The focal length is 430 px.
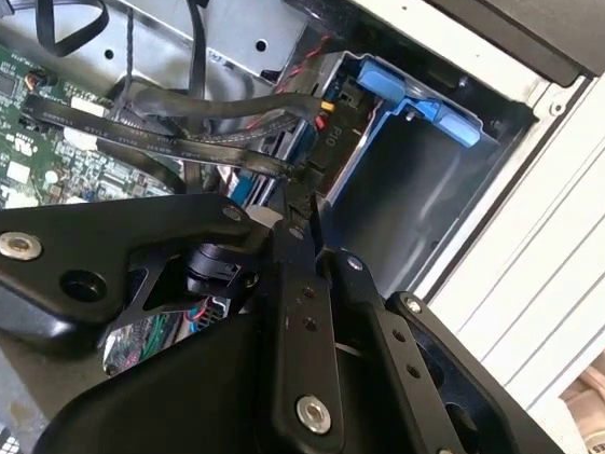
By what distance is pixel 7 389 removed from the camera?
0.062 metres

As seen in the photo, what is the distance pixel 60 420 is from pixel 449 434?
6.0 centimetres

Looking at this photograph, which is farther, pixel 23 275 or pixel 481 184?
pixel 481 184

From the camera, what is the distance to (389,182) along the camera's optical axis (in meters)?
0.240

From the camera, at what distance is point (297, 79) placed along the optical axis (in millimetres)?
198

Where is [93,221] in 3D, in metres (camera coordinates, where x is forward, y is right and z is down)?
(0.082, -0.041, -0.001)

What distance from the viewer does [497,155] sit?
0.529 ft

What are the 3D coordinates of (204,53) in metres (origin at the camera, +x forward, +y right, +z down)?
(0.194, -0.045, -0.080)

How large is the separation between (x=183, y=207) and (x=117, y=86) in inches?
8.62

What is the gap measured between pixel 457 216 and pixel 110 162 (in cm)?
22.7

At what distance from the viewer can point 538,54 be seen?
0.446 feet

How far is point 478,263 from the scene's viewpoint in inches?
14.11

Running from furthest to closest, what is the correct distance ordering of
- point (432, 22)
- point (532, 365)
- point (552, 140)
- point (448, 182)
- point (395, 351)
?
point (532, 365) → point (552, 140) → point (448, 182) → point (432, 22) → point (395, 351)

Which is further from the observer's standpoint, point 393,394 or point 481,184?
point 481,184

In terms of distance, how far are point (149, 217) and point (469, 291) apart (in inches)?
13.07

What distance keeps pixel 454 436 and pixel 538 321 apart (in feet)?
1.196

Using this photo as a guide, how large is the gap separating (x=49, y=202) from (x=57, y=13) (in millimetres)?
124

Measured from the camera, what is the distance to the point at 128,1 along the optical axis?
18.3cm

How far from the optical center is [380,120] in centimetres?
17.8

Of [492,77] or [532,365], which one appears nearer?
[492,77]

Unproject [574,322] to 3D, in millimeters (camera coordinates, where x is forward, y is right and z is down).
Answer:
(386, 242, 86)

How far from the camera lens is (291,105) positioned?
14.9 centimetres

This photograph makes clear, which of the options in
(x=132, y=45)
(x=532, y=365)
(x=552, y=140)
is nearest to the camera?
(x=132, y=45)
